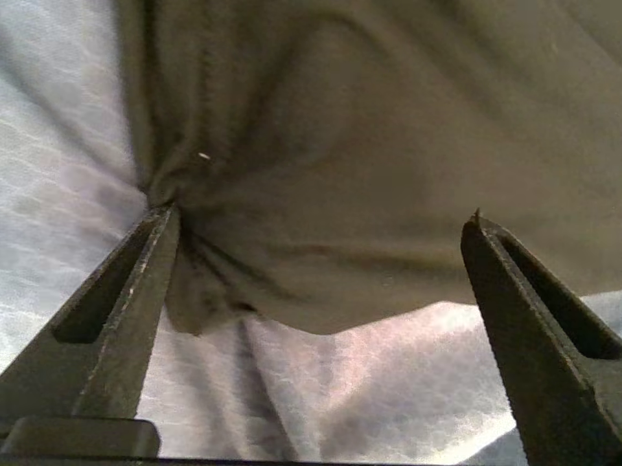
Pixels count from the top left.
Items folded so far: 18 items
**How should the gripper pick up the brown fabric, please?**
Gently pinch a fold or the edge of the fabric and lift it slowly so it doesn't snag.

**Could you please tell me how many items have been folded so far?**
18 items

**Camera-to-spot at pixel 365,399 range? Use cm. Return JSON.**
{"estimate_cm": 15.9}

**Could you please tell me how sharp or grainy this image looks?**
Somewhat blurry and grainy.

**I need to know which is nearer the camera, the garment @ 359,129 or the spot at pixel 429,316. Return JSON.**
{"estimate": "garment @ 359,129"}

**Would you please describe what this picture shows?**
A piece of dark brownish-green cloth lies on a pale, patterned fabric surface, with two dark gripper fingers at the lower left and right.

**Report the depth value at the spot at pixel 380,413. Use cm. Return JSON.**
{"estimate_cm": 16.2}

